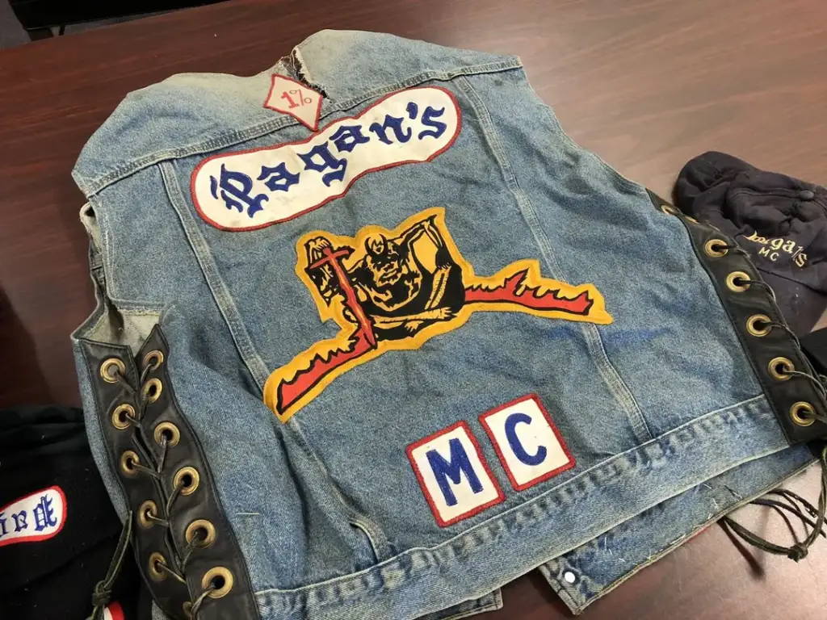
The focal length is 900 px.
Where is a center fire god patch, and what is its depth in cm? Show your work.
Location: (405, 299)
Edge pixels: (271, 374), (591, 284)
Span in pixels = sqrt((591 - 271)^2 + (374 - 284)^2) = 332 px
Real span: about 32.0 cm
Depth = focal length * real span / span in pixels = 900 * 32.0 / 332 = 86.7 cm
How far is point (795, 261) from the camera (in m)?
0.92
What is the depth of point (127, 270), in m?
0.86
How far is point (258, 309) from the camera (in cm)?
85.9
